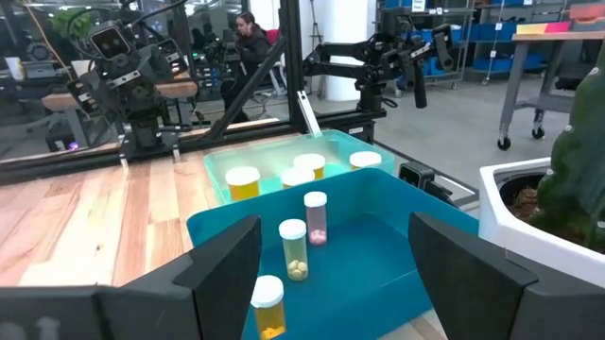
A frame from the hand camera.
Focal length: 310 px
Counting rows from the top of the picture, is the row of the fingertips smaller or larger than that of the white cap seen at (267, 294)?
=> smaller
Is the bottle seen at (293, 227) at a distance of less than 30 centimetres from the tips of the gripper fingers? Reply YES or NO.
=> YES
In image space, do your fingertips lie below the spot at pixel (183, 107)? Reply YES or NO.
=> YES
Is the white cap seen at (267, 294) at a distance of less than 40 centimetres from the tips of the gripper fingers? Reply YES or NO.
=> YES
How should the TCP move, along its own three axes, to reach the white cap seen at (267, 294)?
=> left 3.8 centimetres, then down 10.6 centimetres, then forward 8.5 centimetres
